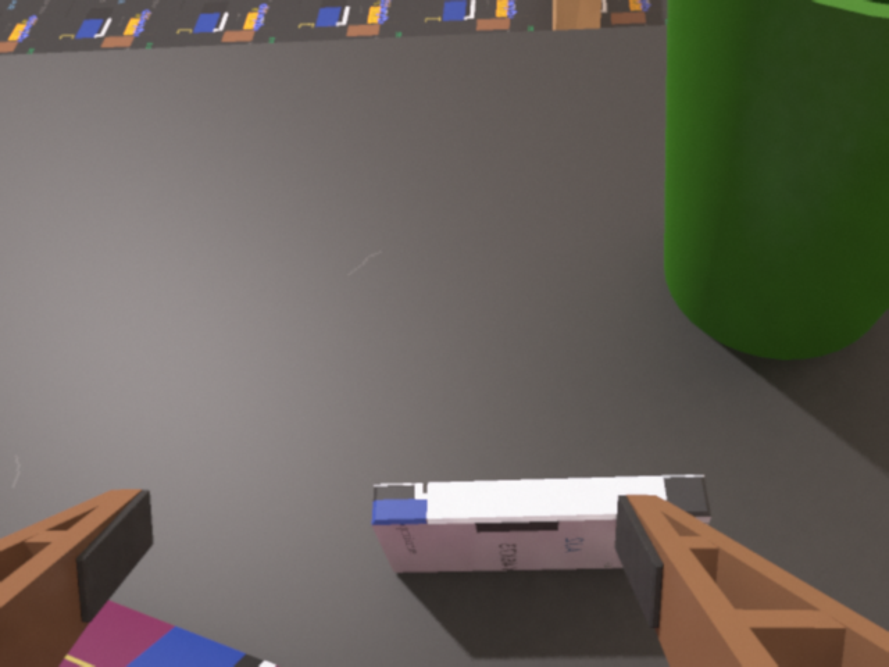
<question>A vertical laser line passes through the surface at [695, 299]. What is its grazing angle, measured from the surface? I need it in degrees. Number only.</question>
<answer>7</answer>
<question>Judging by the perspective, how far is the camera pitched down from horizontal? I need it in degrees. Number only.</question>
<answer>55</answer>
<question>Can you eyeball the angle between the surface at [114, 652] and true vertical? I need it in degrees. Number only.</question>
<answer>45</answer>
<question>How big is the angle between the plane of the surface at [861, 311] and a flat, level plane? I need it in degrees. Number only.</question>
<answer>83</answer>
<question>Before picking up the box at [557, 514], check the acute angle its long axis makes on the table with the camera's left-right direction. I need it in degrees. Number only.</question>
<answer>1</answer>
